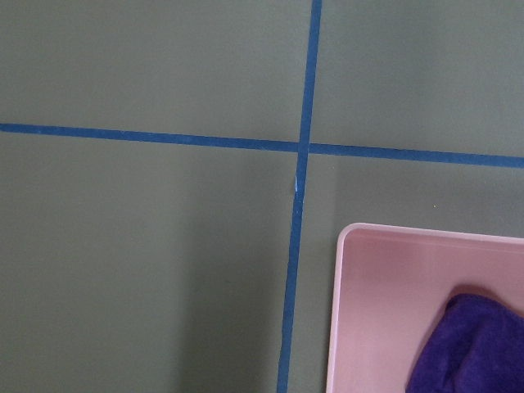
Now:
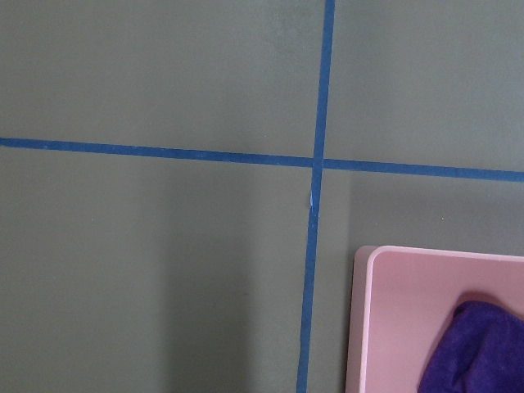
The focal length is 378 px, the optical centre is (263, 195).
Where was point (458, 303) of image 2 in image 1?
[450, 296]
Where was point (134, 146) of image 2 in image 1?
[122, 132]
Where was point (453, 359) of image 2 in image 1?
[444, 357]
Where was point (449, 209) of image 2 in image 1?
[442, 196]
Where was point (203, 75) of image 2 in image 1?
[190, 61]
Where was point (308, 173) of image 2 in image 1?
[294, 157]
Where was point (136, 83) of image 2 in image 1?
[126, 70]
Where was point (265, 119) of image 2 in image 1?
[251, 103]
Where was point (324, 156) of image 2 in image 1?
[310, 141]
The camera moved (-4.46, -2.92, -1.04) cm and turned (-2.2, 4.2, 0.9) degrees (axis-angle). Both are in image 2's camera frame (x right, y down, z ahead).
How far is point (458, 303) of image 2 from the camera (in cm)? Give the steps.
Same point in image 1: (450, 296)
Lens distortion: small
Corrected for the turn = (450, 296) rotated by (2.2, -4.2, -0.9) degrees = (417, 275)
Shift in x = 417 - 458 = -41 px
Pixels from centre = 417 - 263 = 154 px
Depth = (focal length * move right - pixels from centre * move ahead) / shift = (378 * (-4.46) - 154 * (-1.04)) / (-41) = (-1685.88 - (-160.16)) / (-41) = -1525.72 / (-41) = 37.2 cm
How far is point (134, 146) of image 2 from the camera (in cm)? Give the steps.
Same point in image 1: (122, 132)
Lens distortion: small
Corrected for the turn = (122, 132) rotated by (2.2, -4.2, -0.9) degrees = (87, 117)
Shift in x = 87 - 134 = -47 px
Pixels from centre = 87 - 263 = -176 px
Depth = (focal length * move right - pixels from centre * move ahead) / shift = (378 * (-4.46) - (-176) * (-1.04)) / (-47) = (-1685.88 - 183.04) / (-47) = -1868.92 / (-47) = 39.8 cm
